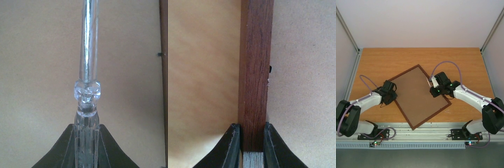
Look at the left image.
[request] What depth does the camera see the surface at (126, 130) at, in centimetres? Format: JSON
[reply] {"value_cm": 17.0}
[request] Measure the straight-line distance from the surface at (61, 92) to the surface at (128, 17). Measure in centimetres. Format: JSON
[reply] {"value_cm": 13.6}
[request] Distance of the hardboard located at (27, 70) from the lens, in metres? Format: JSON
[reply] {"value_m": 0.209}
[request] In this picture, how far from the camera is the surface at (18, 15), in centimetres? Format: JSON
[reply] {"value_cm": 22.1}
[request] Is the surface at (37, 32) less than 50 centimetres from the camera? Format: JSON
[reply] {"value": true}
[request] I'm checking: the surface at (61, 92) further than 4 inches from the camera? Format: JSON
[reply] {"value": true}
